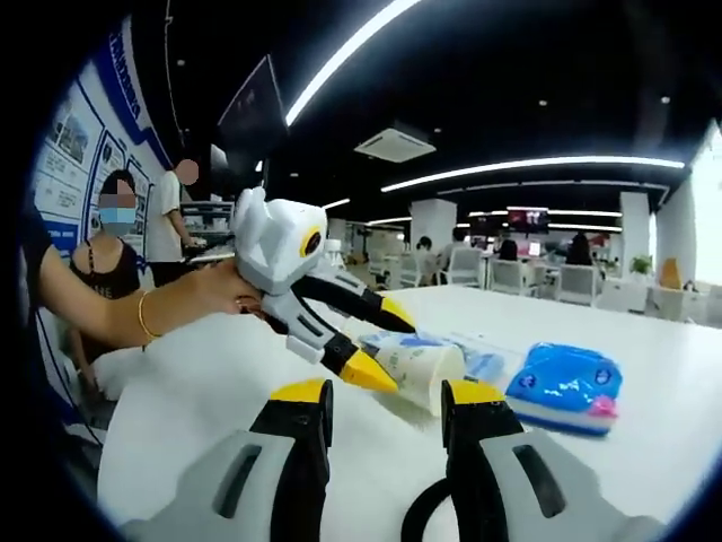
How far are the blue tissue pack at pixel (564,384) and the cup at pixel (420,370) from each other in inches?
6.0 inches
What distance separates the blue tissue pack at pixel (564,384) from the camera in inches?
6.7 inches
Which has the lower depth value, the cup at pixel (420,370) or the spot at (568,279)?
the cup at pixel (420,370)
